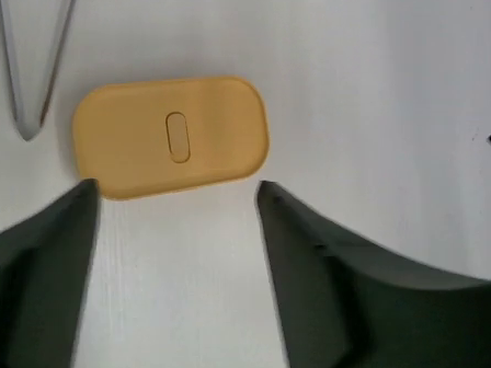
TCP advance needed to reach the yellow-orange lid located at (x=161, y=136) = 17 centimetres.
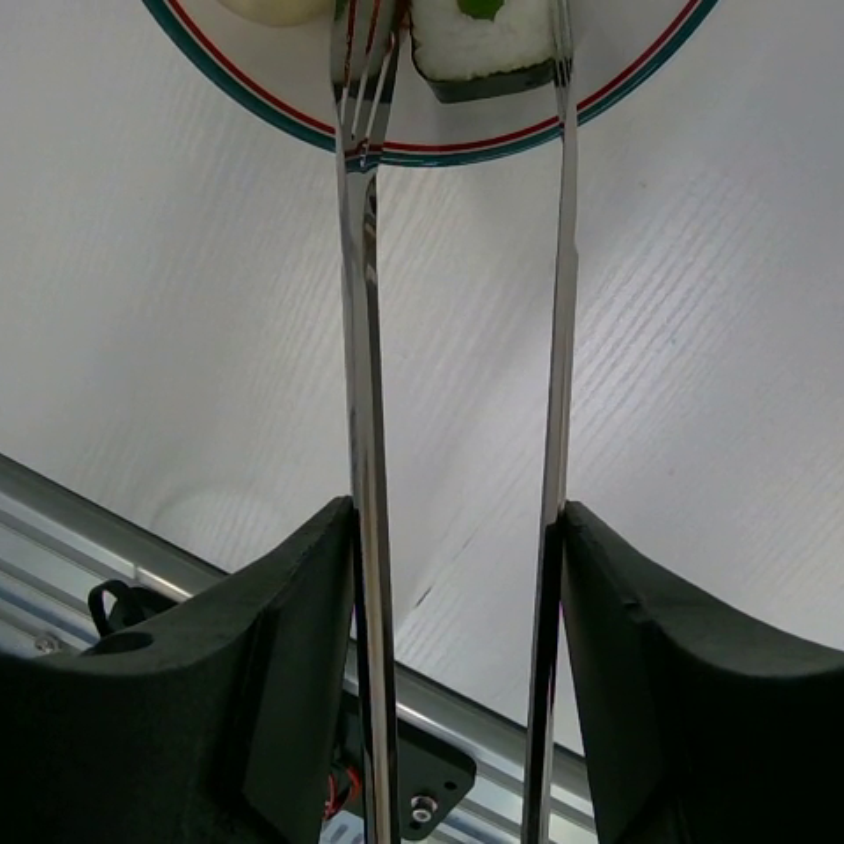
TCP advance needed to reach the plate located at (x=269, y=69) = 14 centimetres.
